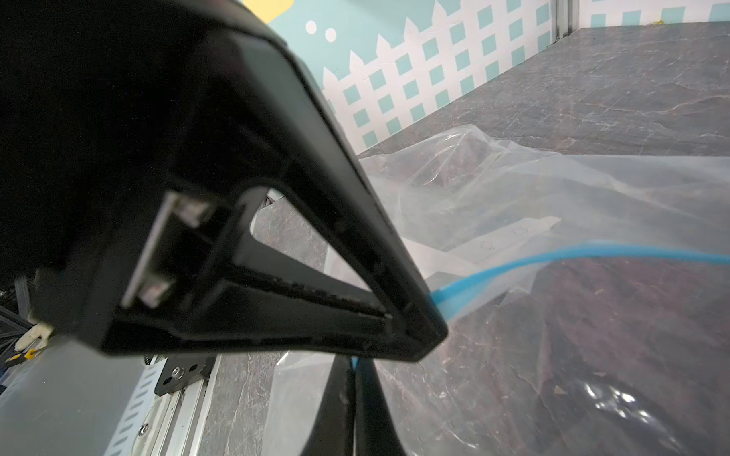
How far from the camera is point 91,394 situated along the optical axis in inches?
13.92

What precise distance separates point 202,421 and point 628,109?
53.3 cm

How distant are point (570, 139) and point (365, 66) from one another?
38.6 centimetres

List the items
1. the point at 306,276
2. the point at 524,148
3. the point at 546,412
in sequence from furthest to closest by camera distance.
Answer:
the point at 524,148 > the point at 546,412 > the point at 306,276

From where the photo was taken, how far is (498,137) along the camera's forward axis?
37.3cm

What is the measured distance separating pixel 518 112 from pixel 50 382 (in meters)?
0.82

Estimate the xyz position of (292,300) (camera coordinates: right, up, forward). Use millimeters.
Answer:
(-20, -19, 75)

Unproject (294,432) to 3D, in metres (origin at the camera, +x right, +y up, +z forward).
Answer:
(-0.056, -0.149, 0.214)

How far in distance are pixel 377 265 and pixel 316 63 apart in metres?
0.56

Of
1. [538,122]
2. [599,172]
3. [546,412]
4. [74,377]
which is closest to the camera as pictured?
[546,412]

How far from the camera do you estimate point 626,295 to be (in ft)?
0.61

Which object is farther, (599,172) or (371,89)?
(371,89)

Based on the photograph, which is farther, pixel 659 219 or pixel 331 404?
pixel 659 219

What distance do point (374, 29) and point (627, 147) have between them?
17.26 inches

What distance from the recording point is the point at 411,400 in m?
0.20

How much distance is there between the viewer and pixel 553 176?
27.9 cm

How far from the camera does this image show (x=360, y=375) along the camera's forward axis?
0.08 m

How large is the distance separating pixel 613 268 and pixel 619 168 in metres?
0.11

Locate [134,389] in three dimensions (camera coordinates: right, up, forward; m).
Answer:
(-0.282, -0.184, 0.324)

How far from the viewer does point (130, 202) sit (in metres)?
0.04

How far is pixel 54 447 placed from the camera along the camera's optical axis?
0.31m

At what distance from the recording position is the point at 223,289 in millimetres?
69

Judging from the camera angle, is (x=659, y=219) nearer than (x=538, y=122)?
Yes
